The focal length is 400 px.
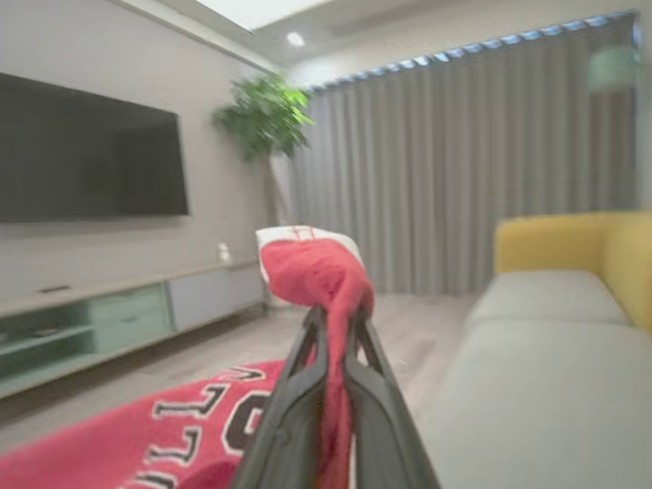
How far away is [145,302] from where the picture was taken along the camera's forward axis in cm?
224.7

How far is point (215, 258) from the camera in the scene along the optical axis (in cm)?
328.0

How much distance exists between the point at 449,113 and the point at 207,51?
2.063m

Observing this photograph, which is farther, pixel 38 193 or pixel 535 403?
pixel 38 193

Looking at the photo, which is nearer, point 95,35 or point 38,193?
point 38,193

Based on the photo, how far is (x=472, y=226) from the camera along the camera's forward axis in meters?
3.523

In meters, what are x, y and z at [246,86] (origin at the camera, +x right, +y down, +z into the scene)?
(-0.646, -1.277, 3.369)

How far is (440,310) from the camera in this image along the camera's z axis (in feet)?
9.804

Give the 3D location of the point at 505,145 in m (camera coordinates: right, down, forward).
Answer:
(1.495, -0.817, 3.360)

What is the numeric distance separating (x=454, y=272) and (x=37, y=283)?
3.119 m

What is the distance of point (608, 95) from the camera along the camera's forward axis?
3.013 metres

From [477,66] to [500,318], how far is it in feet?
8.731

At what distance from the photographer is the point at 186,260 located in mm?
3006

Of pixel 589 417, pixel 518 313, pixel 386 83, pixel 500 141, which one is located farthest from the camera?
pixel 386 83

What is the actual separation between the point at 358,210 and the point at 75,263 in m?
2.475

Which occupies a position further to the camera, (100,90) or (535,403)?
(100,90)

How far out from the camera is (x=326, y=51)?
12.696ft

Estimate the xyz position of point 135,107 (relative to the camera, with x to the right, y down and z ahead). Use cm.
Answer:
(-120.6, -86.4, 260.9)

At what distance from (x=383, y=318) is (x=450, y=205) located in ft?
4.417

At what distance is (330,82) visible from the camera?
3893 millimetres

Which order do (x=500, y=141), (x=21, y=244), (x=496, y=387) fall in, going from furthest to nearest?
(x=500, y=141), (x=21, y=244), (x=496, y=387)

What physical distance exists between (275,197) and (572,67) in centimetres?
261.2

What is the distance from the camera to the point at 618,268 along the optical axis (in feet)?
5.824
